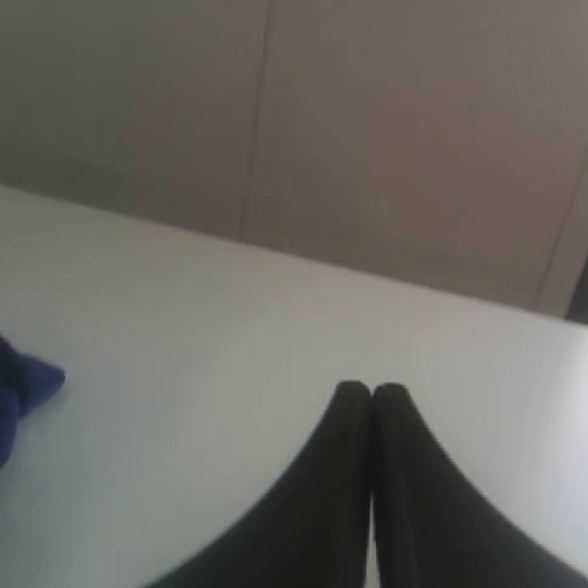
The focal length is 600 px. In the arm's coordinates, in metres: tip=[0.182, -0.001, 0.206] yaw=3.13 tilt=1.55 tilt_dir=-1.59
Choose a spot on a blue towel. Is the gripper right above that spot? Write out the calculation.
Blue towel: at (17, 382)
Spot straight below the gripper: below the picture
Error right in the picture ≈ -0.201 m
Error up in the picture ≈ 0.258 m
Picture right, in the arm's axes = (cos(yaw), sin(yaw)) = (cos(3.13), sin(3.13)) = (-1.000, 0.012)
Picture up, in the arm's axes = (-sin(yaw), cos(yaw)) = (-0.012, -1.000)
Move = error right × picture right + error up × picture up = -0.201 × (-1.000, 0.012) + 0.258 × (-0.012, -1.000) = (0.198, -0.260) m
New position = tip + move = (0.182, -0.001) + (0.198, -0.260) = (0.380, -0.261) m
Length of the move = √(0.198² + (-0.260)²) = 0.327 m
Lined up (within 0.02 m)? 0.327 ≥ 0.02, so no
